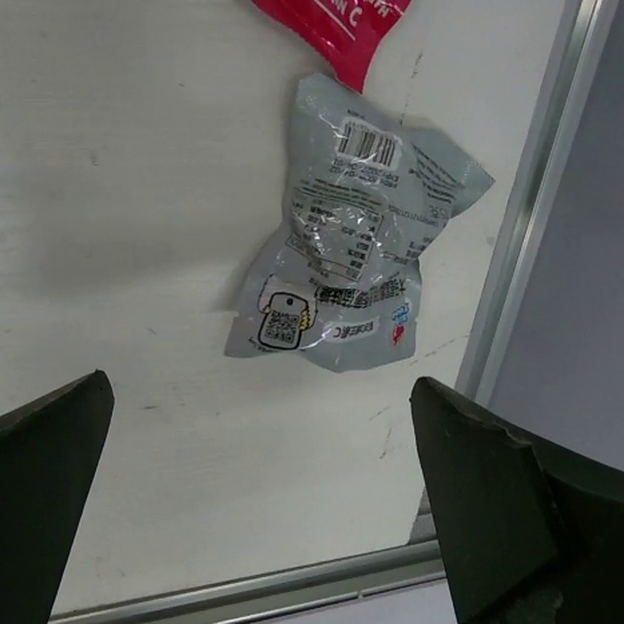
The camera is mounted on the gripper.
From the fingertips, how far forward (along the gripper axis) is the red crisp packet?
8.9 cm
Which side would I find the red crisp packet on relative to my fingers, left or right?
right
